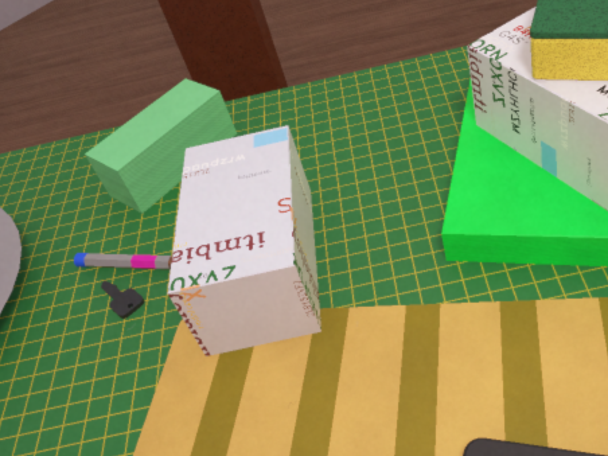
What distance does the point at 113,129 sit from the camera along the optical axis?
683mm

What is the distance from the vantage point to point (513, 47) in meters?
0.451

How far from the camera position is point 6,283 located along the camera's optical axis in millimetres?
542

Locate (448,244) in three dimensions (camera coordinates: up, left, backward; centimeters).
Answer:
(-1.0, -9.4, -45.8)

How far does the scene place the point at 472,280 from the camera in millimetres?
455

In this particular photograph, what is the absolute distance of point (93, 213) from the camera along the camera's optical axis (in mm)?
603

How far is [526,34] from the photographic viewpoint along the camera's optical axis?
0.458m

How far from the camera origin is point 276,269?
415mm

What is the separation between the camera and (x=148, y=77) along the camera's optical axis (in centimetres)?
201.6

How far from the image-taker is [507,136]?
0.484 meters

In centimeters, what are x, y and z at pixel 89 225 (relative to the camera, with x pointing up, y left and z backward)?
(0.3, 16.9, -59.3)

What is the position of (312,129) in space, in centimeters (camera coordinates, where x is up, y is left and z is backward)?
(8.4, -0.8, -60.7)
